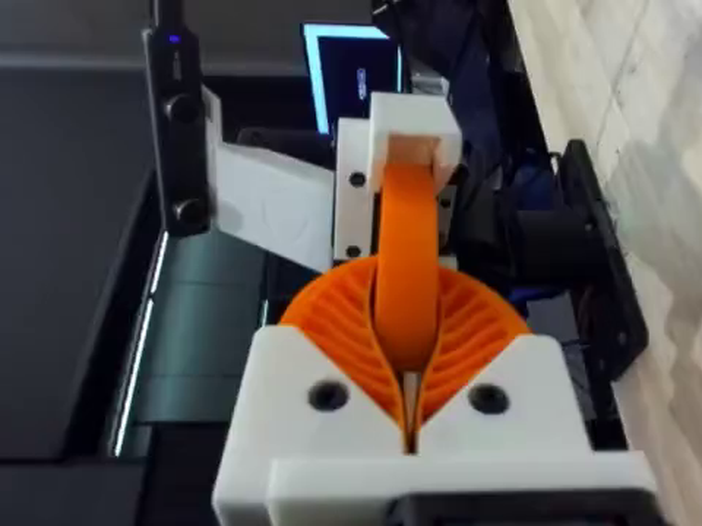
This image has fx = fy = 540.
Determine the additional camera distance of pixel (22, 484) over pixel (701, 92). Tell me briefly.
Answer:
1.78 metres more distance.
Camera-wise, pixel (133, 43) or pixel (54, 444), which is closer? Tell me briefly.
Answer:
Pixel (54, 444) is closer.
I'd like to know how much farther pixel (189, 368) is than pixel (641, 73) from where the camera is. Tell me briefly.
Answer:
Approximately 3.07 metres.
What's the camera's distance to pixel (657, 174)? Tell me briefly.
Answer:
Approximately 0.33 metres.
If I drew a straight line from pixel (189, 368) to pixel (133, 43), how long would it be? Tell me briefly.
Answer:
It comes to 1.99 metres.
